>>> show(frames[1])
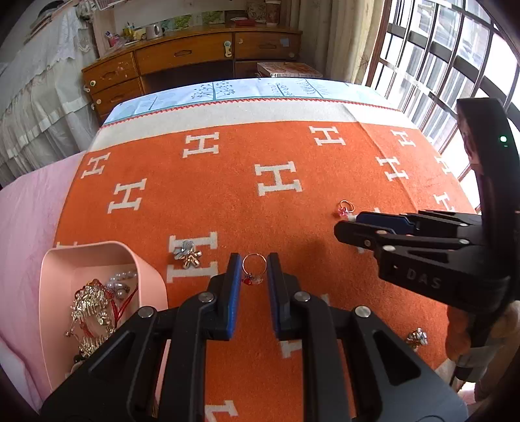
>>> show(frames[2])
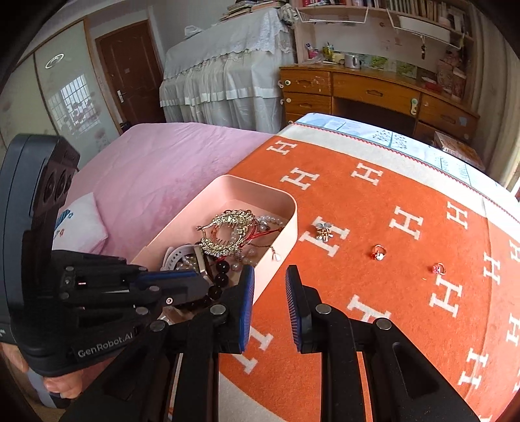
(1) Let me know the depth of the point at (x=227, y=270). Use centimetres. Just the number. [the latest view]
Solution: 21.1
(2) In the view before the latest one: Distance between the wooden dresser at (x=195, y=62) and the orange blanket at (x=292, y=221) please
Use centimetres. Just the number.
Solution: 99.3
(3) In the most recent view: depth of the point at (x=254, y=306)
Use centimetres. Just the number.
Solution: 19.0
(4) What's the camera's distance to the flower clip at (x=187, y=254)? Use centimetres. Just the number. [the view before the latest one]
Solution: 16.1
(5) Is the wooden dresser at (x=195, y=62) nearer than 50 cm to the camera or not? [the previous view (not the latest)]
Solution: no
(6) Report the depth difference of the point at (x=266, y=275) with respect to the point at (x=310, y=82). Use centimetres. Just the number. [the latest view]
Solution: -75.1
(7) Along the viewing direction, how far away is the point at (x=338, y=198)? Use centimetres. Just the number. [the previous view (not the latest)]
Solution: 20.1
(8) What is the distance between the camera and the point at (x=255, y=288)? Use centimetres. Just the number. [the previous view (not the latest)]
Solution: 15.1
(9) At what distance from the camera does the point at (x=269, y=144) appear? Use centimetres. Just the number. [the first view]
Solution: 24.6
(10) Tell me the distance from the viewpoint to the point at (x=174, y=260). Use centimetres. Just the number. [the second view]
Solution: 21.5
